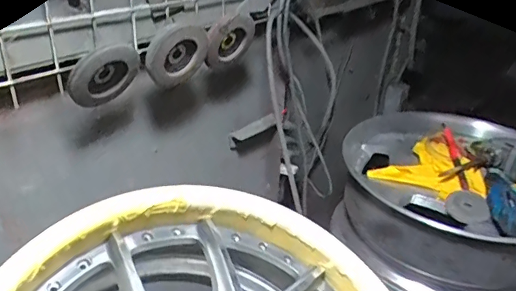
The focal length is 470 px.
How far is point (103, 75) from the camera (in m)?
0.571
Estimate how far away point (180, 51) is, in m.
0.642
